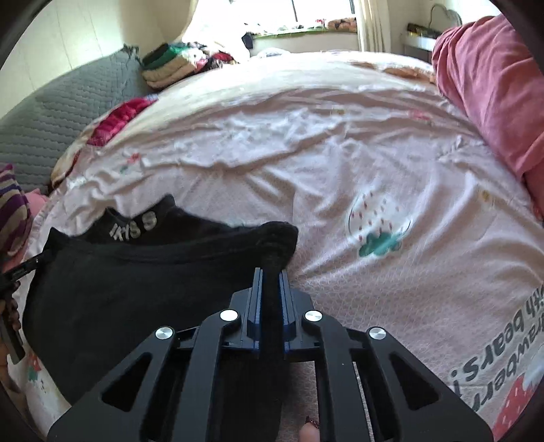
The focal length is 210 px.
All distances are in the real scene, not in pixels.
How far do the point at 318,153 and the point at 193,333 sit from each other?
221 millimetres

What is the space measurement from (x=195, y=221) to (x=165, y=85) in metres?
1.811

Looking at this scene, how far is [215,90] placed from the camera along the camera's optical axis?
2.125 ft

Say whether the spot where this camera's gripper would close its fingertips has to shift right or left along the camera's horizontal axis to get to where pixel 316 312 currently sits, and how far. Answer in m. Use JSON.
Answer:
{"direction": "right", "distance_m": 0.017}

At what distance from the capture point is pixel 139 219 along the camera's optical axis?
0.702 feet

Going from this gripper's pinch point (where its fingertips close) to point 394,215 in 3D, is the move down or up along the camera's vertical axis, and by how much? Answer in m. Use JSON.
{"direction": "up", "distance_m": 0.043}

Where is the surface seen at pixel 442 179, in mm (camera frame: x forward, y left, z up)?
(167, -187, 47)

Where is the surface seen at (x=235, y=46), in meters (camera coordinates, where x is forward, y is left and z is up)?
(1.601, 0.368, 1.883)

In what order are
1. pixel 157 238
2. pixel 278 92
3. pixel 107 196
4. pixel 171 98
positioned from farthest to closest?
pixel 171 98 → pixel 278 92 → pixel 107 196 → pixel 157 238

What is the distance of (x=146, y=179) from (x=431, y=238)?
0.387m

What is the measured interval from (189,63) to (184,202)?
168.2cm

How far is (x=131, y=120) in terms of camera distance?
0.792 m

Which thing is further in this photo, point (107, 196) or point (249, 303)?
point (107, 196)

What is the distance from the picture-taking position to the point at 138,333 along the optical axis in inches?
5.07

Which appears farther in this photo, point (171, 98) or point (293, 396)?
point (171, 98)

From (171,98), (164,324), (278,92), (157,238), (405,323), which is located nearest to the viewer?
(405,323)

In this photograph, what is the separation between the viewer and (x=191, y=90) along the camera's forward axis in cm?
80.7

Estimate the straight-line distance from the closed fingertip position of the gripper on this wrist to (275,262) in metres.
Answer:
0.015

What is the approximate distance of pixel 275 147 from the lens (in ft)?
0.859

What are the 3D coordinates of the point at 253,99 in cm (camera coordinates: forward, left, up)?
(40.5, 3.8, 27.6)

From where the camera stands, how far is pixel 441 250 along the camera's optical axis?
0.399 feet

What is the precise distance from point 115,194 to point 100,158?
1.210ft

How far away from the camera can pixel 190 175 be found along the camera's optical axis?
0.269 m

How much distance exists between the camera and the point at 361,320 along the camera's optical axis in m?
0.112

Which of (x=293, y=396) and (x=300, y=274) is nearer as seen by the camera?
(x=293, y=396)

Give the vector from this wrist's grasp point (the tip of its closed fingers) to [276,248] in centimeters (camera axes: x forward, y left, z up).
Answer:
(1.8, -0.3, 1.9)

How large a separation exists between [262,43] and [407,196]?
2.654 metres
